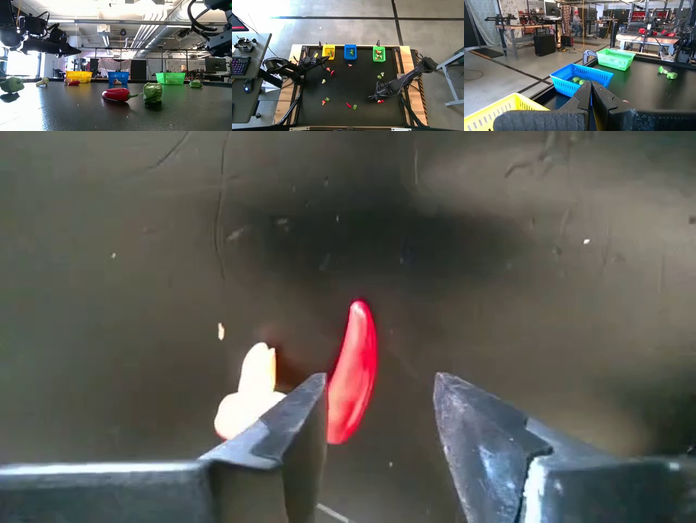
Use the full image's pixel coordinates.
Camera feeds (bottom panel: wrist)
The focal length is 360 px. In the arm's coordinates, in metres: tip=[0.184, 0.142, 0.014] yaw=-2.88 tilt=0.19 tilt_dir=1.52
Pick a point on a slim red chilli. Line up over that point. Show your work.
Slim red chilli: pixel (354, 371)
Spot straight below the gripper: (387, 337)
Error right in the image: about -0.013 m
Error up in the image: about -0.009 m
Image right, in the arm's axes = (cos(yaw), sin(yaw)) = (cos(-2.88), sin(-2.88)) = (-0.966, -0.259)
Image up, in the arm's axes = (-sin(yaw), cos(yaw)) = (0.259, -0.966)
Move = error right * image right + error up * image up = -0.013 * (-0.966, -0.259) + (-0.009) * (0.259, -0.966) = (0.010, 0.012) m
Goal = tip + move = (0.184, 0.142) + (0.010, 0.012) = (0.194, 0.154) m
Length of the move = sqrt(0.010^2 + 0.012^2) = 0.016 m
Already lined up (within 0.02 m)? 0.016 < 0.02, so yes
